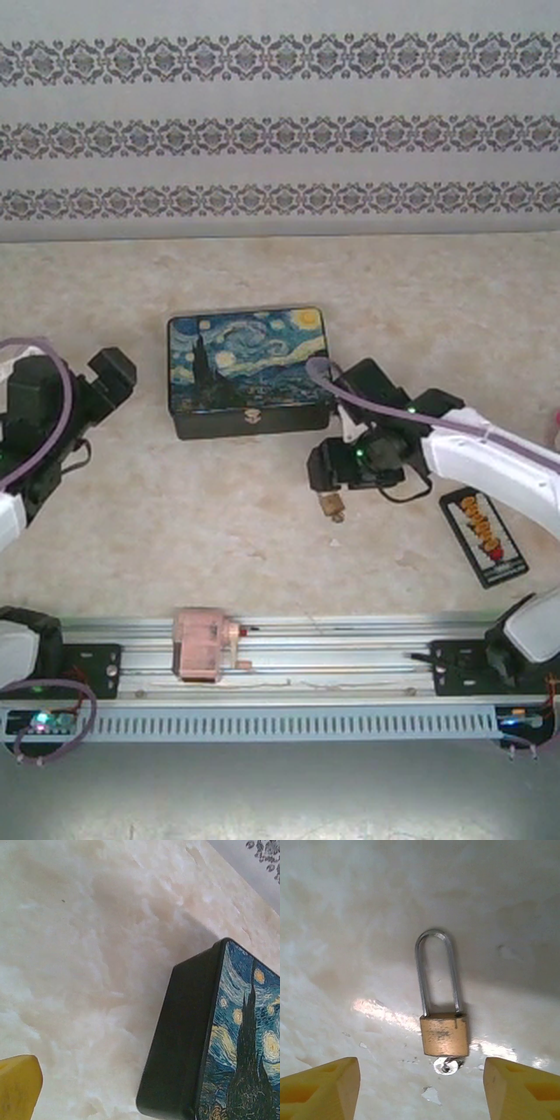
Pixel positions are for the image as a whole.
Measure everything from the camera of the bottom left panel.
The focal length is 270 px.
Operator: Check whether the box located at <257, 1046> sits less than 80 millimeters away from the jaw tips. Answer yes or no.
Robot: No.
